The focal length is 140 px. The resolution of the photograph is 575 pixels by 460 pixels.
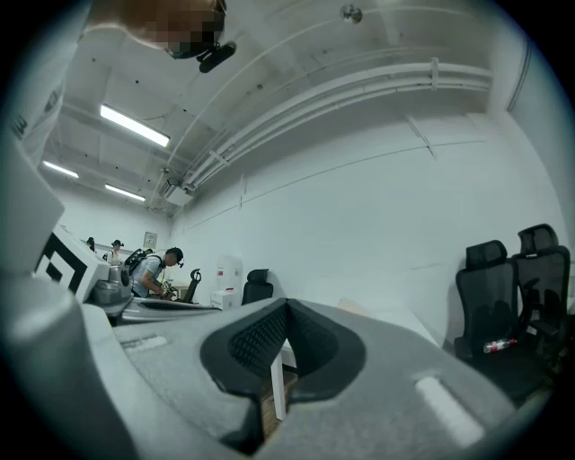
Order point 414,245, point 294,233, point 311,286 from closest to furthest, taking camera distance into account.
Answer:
point 414,245 → point 311,286 → point 294,233

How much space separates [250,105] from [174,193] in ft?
8.510

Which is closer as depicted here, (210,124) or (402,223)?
(402,223)

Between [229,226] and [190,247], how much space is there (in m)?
1.586

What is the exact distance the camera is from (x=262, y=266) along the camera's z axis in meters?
1.542

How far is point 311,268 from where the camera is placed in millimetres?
1238

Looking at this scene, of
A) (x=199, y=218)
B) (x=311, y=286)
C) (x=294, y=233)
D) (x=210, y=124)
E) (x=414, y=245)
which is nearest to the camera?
(x=414, y=245)

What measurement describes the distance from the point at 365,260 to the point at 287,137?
207.4 centimetres

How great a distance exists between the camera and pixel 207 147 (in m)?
2.083

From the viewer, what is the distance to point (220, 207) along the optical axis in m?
2.383

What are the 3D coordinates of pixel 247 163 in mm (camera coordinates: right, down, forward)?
(-759, -1196, 2297)

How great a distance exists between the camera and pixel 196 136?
83.03 inches

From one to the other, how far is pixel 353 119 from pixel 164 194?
421.4cm

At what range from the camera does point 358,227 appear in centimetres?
111.2

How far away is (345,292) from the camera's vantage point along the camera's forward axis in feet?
3.371

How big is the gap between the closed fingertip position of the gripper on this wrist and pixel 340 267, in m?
1.132

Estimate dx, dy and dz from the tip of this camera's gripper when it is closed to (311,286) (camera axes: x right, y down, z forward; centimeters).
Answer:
(21.6, 48.0, 109.0)

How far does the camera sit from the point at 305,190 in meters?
1.492

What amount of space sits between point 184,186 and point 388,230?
11.786ft

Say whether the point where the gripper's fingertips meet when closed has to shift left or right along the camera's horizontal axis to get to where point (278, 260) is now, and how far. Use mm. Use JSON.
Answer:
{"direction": "left", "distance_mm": 111}

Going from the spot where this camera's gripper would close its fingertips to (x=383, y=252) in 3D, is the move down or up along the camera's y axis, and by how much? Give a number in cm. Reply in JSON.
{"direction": "down", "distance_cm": 13.3}

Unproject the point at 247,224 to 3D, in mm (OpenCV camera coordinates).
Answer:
(-580, -67, 1854)

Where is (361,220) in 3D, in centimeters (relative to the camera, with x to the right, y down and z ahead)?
(64.0, -7.4, 110.8)

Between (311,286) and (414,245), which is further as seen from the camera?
(311,286)

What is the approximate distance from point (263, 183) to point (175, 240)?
12.382 feet

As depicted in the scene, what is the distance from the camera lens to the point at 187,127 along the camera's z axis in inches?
71.42

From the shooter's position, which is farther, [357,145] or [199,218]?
[199,218]
